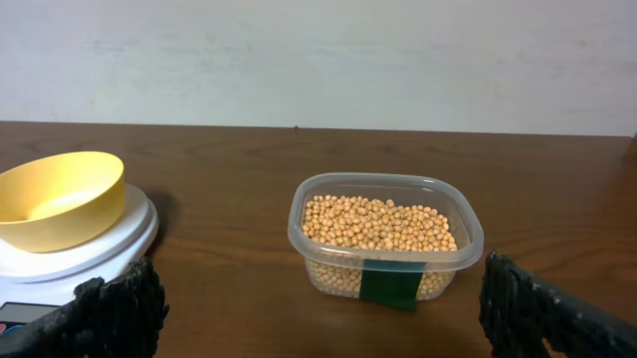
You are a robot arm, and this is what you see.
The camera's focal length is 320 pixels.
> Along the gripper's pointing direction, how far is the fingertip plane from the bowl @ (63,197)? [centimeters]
22.4 centimeters forward.
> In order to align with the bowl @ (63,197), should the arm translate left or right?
Left for the bowl @ (63,197).
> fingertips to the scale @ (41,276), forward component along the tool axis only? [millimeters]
About 141 millimeters along the axis.
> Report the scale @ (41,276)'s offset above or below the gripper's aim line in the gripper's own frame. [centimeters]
It's 12.1 centimeters down in the gripper's frame.
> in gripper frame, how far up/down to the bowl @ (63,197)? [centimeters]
Move 8.8 centimeters down.
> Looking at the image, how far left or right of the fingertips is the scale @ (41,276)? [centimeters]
Best guess: 23.6 centimeters left.
